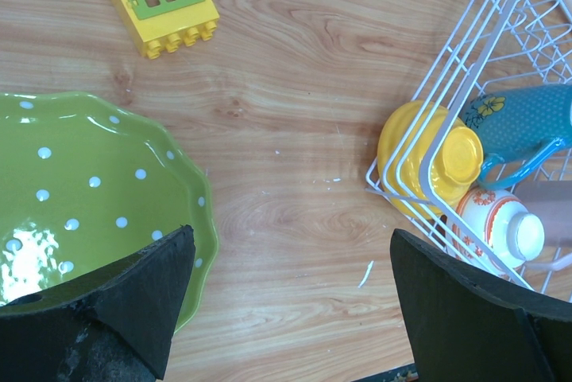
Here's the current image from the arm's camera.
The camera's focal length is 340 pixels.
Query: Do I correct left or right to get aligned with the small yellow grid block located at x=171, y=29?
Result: left
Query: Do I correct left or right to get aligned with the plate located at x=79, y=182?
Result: left
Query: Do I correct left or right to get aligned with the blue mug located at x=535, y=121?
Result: right
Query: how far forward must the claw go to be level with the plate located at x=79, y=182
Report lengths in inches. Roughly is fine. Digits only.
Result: 3
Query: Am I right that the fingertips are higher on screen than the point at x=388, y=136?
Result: No
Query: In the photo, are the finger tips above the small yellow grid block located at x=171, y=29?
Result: No
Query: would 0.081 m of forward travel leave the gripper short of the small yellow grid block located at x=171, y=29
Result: Yes
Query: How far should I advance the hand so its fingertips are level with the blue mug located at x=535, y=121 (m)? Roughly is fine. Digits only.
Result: 0.18
